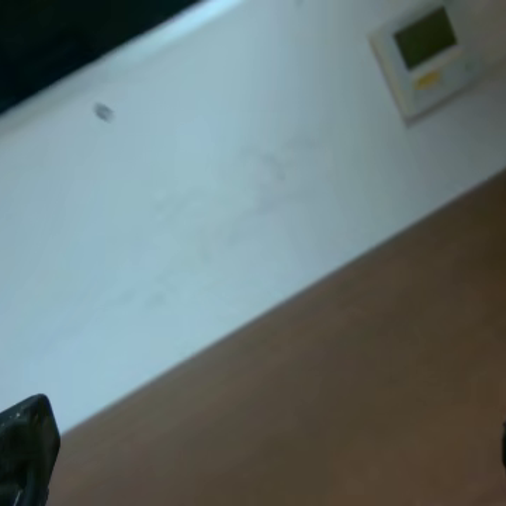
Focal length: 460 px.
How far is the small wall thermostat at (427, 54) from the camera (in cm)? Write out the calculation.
Actual size ≈ 13.1 cm
Edges: (386, 75), (469, 33)
Apparent size = √((469 - 386)² + (75 - 33)²) = 93 px
Distance = focal length × actual size / apparent size = 460 × 13.1 / 93 = 64.8 cm
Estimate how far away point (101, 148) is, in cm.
56.1
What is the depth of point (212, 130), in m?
0.584
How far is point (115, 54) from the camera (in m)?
0.541
